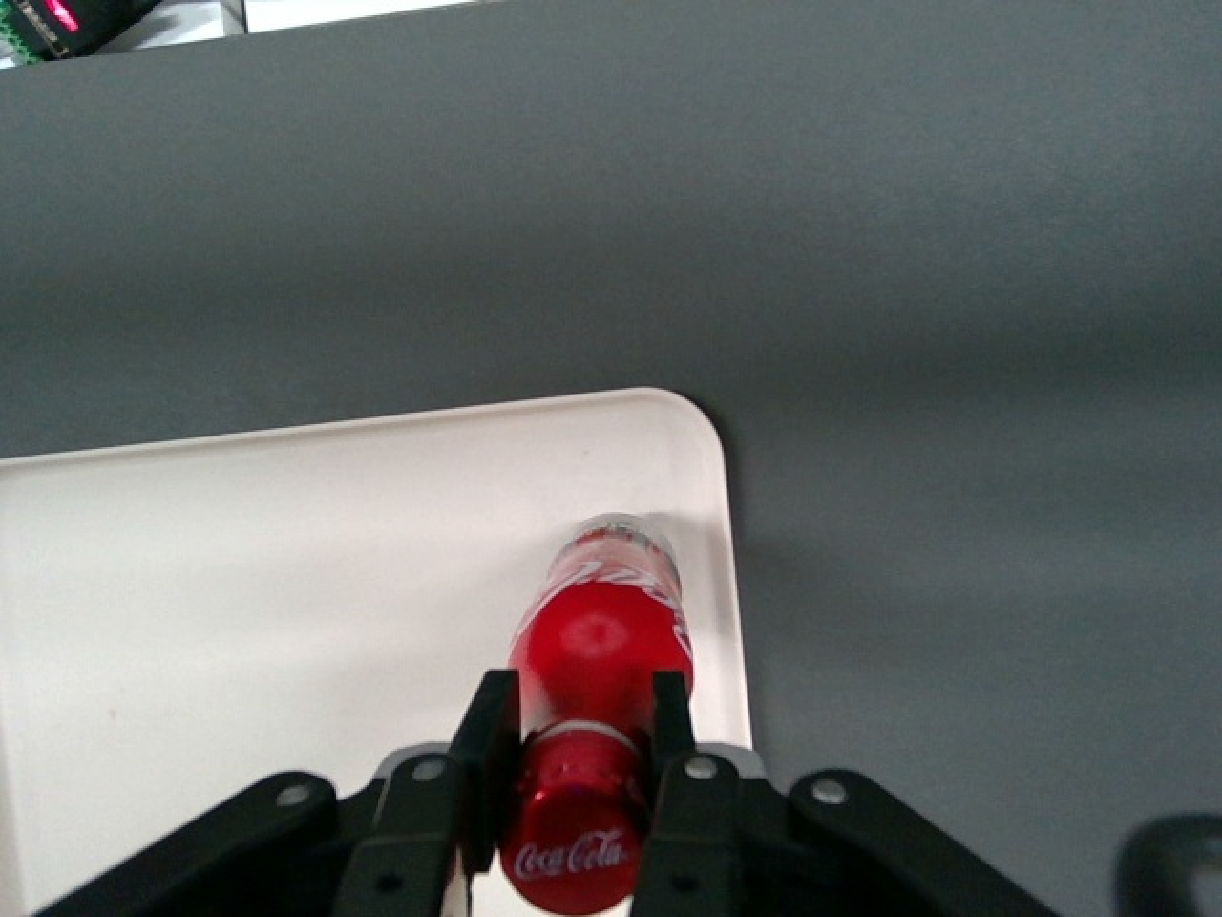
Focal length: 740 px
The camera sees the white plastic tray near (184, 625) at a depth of 14 inches.
